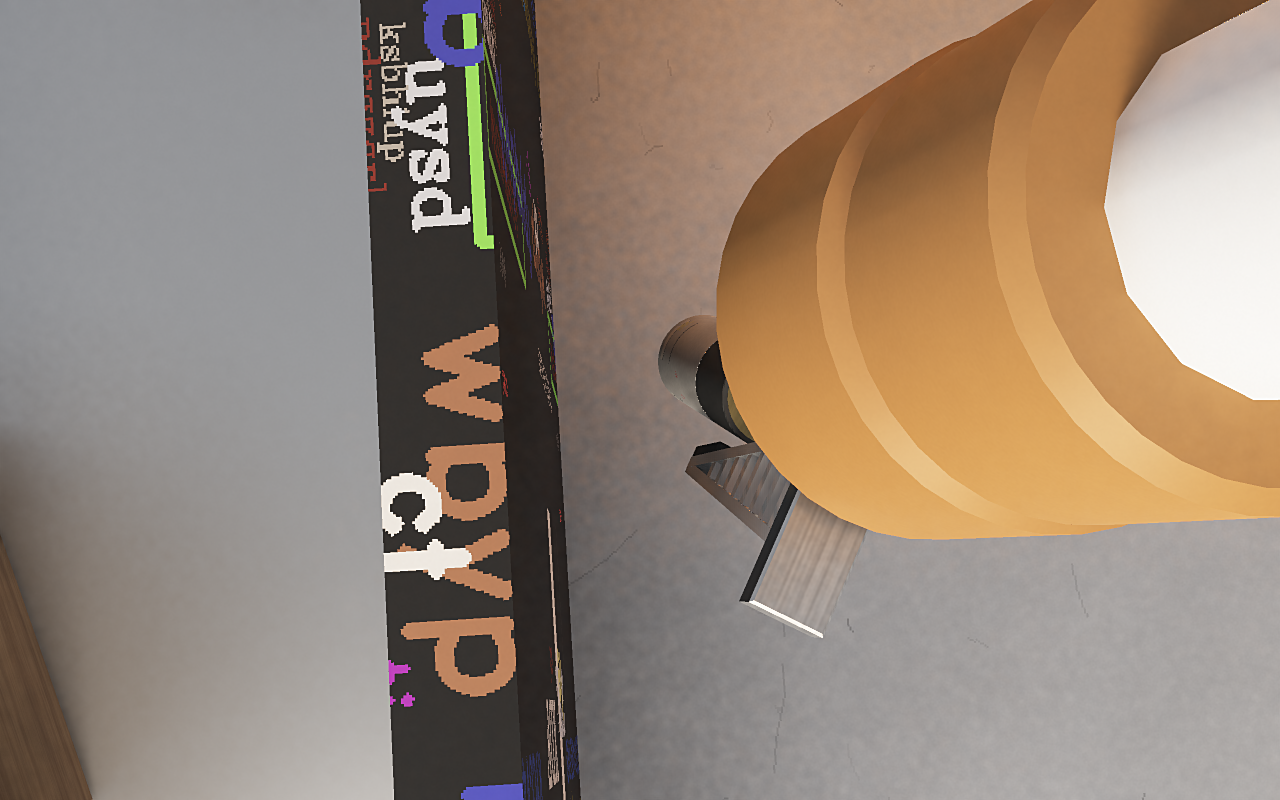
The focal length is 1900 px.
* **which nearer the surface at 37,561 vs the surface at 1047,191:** surface at 1047,191
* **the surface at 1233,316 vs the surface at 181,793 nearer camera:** surface at 1233,316
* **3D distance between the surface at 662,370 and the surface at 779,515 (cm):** 12.5
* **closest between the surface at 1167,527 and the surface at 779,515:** surface at 779,515
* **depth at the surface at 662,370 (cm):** 42.5
